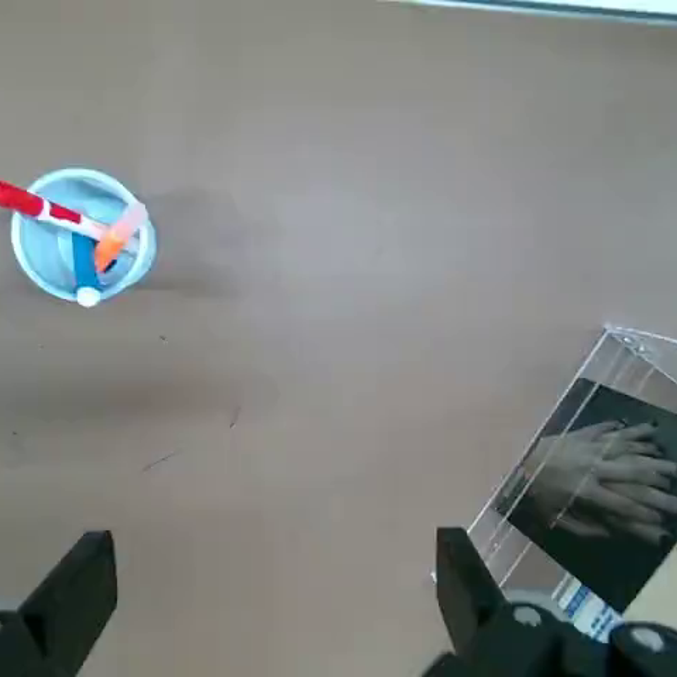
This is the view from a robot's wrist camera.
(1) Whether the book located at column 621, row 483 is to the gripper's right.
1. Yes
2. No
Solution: 1
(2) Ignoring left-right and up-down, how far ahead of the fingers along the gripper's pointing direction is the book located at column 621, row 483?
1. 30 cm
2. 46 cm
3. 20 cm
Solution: 1
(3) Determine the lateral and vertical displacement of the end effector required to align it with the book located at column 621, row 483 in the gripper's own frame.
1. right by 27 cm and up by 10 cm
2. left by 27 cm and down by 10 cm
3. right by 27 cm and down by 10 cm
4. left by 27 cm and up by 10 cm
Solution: 3
